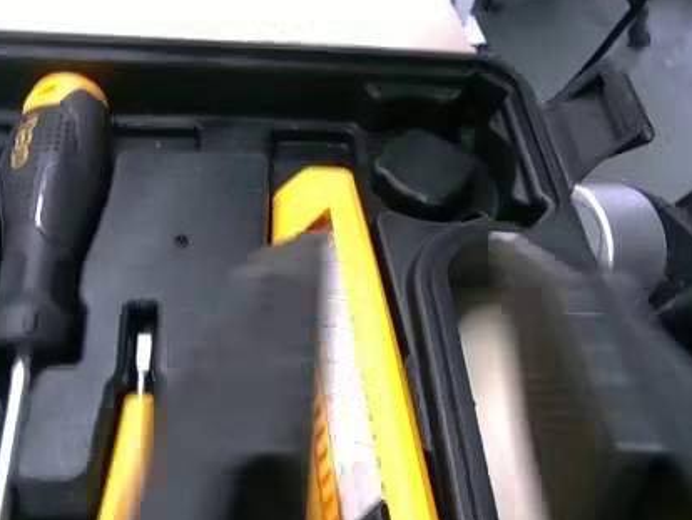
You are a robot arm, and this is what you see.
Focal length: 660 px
(1) How far away does the spot at pixel <42, 139> sit from the point where this was shot? Round it. Reply in plain English.
Solution: Depth: 17cm.
(2) How far away does the spot at pixel <689, 305> sit from the point where this was shot? Round it. Reply in plain English.
Solution: Depth: 26cm.
(3) How far away does the spot at pixel <295, 69> sit from the point where this was shot? Round it. Reply in plain English.
Solution: Depth: 20cm.
(4) How far away does the spot at pixel <89, 201> sit from the point where this was shot? Round it. Reply in plain English.
Solution: Depth: 17cm.
(5) How far away does the spot at pixel <91, 450> sit from the point where this was shot? Round it. Reply in plain English.
Solution: Depth: 14cm.
(6) How far away does the spot at pixel <478, 348> sit from the point where this was shot? Round it. Reply in plain English.
Solution: Depth: 16cm.
(7) 10cm — is the spot at pixel <467, 171> closer than that to the camera?
Solution: No.
(8) What's the 3D distance the spot at pixel <91, 450> to the spot at pixel <42, 139>? Round it. Reply in plain English.
Solution: About 8cm, straight-line.
